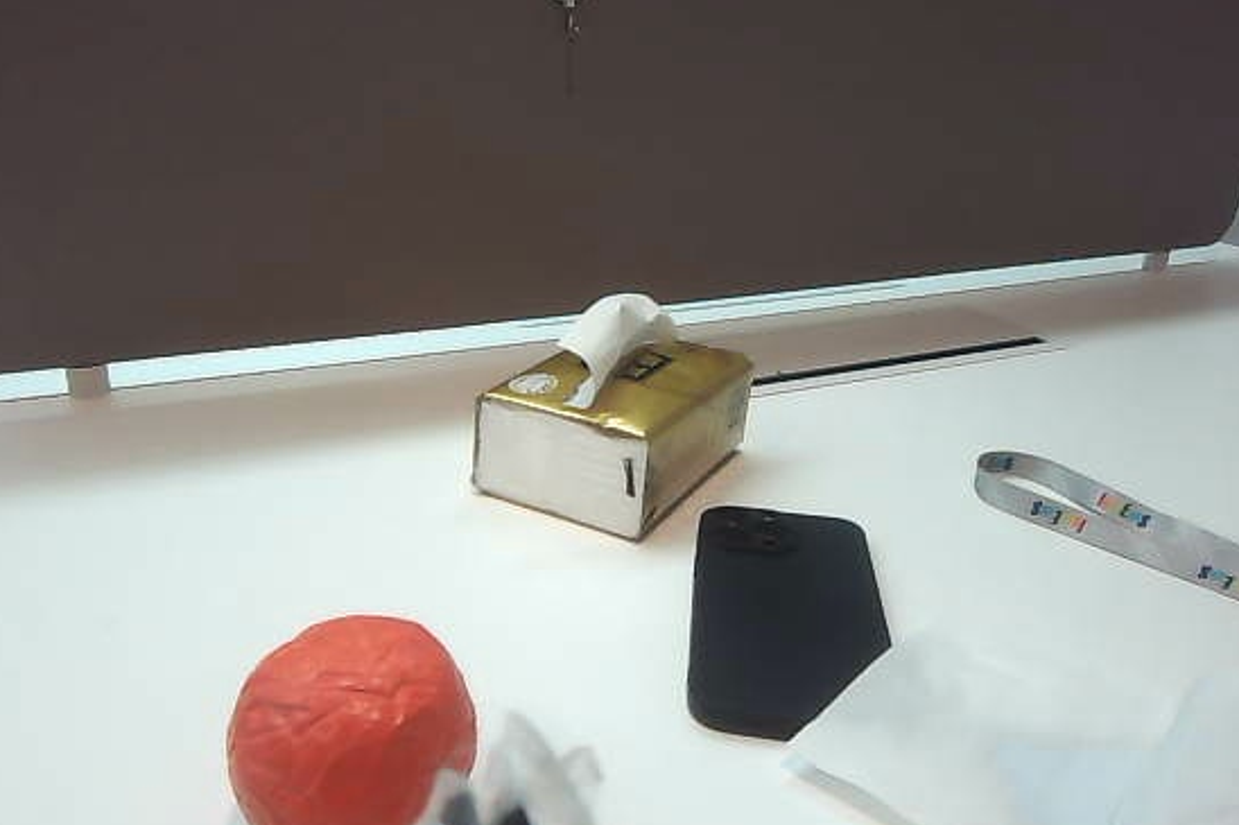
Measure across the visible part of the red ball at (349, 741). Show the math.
Real span ≈ 6.2 cm
Edges: (260, 663), (423, 806)
Span in the image = √((423 − 260)² + (806 − 663)²) = 217 px
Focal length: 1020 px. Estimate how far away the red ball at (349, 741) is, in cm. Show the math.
Distance from the camera = focal length × real span ÷ span in the image = 1020 × 6.2 ÷ 217 = 29.1 cm
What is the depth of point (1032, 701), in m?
0.399
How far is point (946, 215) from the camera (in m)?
0.895
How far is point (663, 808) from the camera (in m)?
0.339
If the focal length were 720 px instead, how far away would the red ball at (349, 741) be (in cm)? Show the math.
Distance from the camera = focal length × real span ÷ span in the image = 720 × 6.2 ÷ 217 = 20.6 cm
